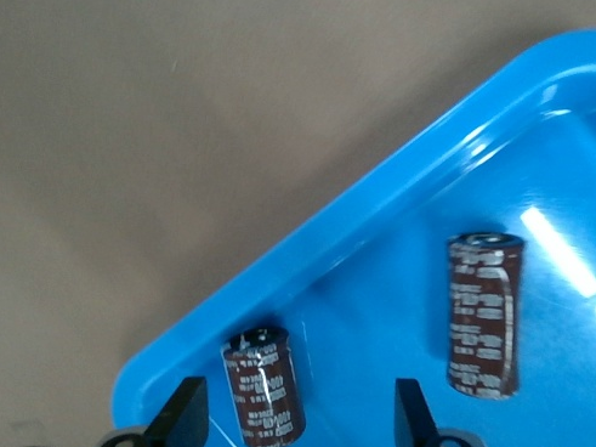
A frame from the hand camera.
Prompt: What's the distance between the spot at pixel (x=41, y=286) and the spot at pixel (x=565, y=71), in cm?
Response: 25.0 cm

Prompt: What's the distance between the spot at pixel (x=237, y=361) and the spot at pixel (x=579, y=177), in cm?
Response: 15.7 cm

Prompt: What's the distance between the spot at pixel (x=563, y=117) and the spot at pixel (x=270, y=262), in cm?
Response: 12.7 cm

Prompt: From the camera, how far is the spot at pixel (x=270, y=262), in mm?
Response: 182 mm

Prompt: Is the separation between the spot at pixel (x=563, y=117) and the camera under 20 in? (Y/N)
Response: Y

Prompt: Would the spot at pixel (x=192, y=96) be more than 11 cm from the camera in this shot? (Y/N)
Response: Y

